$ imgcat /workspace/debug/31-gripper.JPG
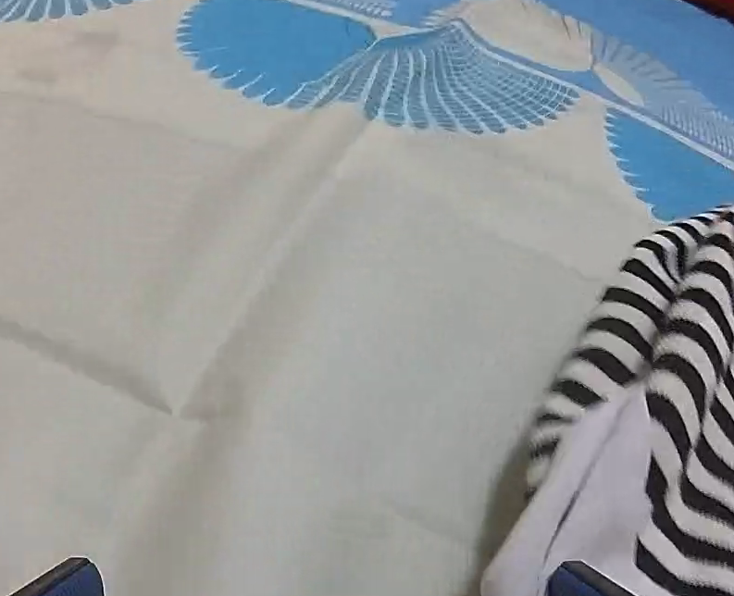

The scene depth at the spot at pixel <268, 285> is 27.4cm.
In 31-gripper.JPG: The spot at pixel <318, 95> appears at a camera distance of 38.7cm.
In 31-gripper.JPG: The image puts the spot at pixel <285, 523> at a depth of 20.4cm.
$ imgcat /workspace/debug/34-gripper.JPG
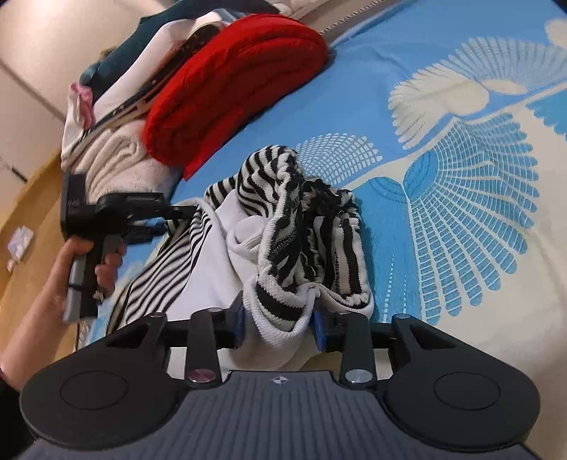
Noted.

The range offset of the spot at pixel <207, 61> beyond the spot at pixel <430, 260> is 36.6cm.
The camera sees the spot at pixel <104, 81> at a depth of 73.6cm.
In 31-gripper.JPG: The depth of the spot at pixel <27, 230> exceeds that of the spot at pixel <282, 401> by 4.4cm.
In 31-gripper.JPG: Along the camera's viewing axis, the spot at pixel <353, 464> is 22.3cm out.
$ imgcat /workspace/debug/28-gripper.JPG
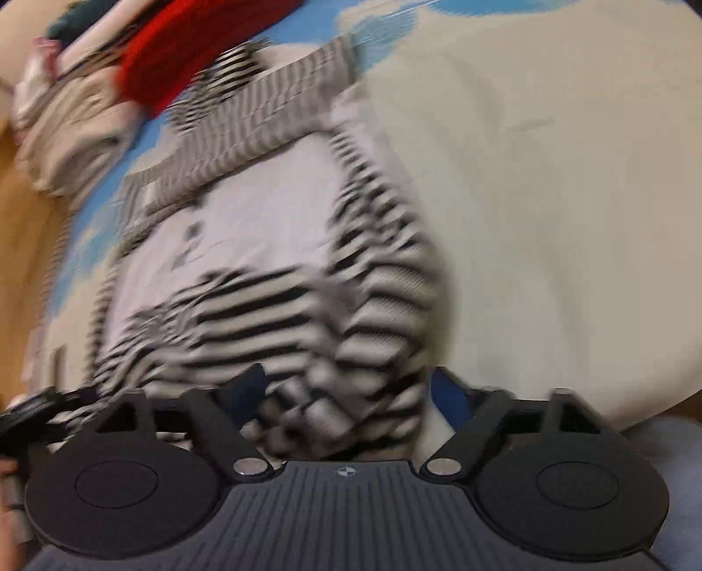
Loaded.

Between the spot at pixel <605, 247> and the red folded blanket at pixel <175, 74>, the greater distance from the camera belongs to the red folded blanket at pixel <175, 74>.
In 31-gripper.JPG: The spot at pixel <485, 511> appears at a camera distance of 21.8cm.
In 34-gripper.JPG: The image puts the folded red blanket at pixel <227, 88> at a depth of 60.3cm.
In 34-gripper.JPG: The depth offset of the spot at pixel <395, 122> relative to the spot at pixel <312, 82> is -28.2cm.
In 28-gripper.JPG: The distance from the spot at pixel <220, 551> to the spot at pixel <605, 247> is 19.2cm.
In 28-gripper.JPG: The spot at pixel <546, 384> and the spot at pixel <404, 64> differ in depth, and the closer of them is the spot at pixel <546, 384>.
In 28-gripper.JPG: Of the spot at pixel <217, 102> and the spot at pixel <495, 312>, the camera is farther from the spot at pixel <217, 102>.
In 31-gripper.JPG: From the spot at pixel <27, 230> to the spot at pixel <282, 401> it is 14.5cm.
